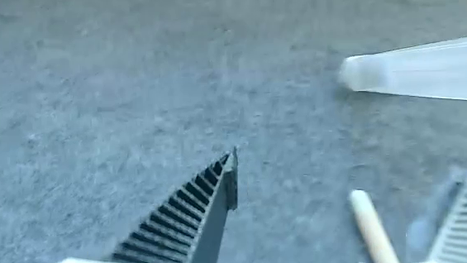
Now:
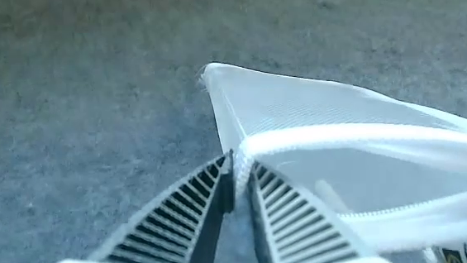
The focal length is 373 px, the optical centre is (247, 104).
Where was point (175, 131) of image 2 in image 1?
[210, 97]
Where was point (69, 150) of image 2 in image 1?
[93, 89]
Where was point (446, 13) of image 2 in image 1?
out of view
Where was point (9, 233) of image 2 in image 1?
[6, 157]
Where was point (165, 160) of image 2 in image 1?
[192, 125]
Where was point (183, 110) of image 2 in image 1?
[223, 78]
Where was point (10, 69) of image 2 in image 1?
out of view
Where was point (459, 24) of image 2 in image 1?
out of view
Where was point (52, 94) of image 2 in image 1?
[89, 28]
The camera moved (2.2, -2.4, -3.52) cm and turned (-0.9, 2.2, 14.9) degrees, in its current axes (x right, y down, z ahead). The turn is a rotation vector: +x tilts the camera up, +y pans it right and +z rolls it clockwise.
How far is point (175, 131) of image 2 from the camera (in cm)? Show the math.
Match in image 1: (210, 97)
Lens distortion: small
Corrected for the turn = (210, 97) rotated by (0.9, -2.2, -14.9) degrees = (194, 103)
Shift in y = 103 - 131 = -28 px
Pixels from centre = 103 - 104 = -1 px
Depth = (focal length * move down - pixels from centre * move ahead) / shift = (373 * (-2.4) - (-1) * (-3.52)) / (-28) = (-895.2 - 3.52) / (-28) = -898.72 / (-28) = 32.1 cm
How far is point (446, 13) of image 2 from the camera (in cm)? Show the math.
Match in image 1: out of view, so can't triangulate
Depth ≈ 36.6 cm
